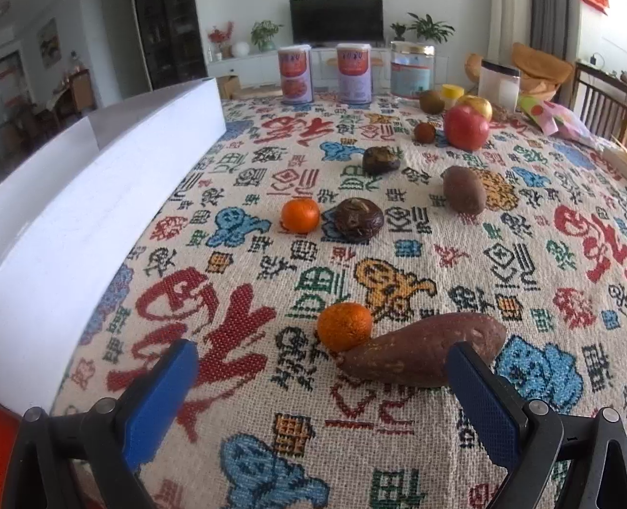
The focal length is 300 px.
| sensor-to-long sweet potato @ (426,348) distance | 13.1 cm |
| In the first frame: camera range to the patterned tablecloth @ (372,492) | 11.1 cm |
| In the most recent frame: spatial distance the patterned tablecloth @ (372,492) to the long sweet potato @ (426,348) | 7.9 cm |
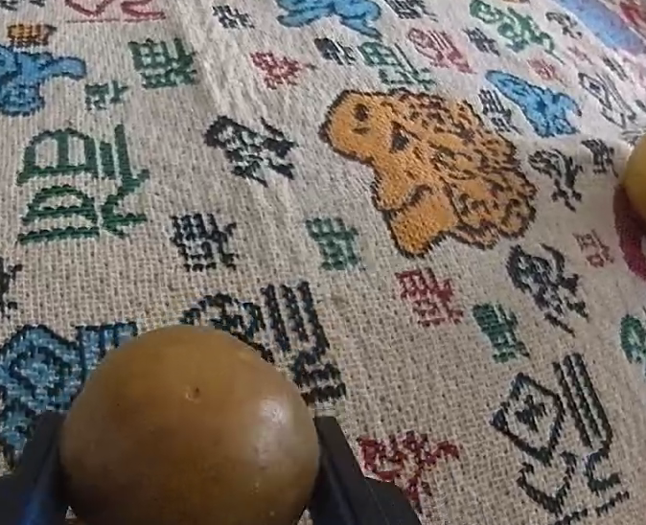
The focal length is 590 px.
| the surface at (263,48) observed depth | 25.5 cm |
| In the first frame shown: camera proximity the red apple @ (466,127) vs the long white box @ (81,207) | the long white box |
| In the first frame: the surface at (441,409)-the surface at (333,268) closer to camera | the surface at (441,409) |
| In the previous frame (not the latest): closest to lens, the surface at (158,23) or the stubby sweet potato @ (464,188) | the stubby sweet potato @ (464,188) |
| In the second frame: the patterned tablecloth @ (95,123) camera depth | 20.1 cm |
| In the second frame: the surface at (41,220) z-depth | 16.9 cm |
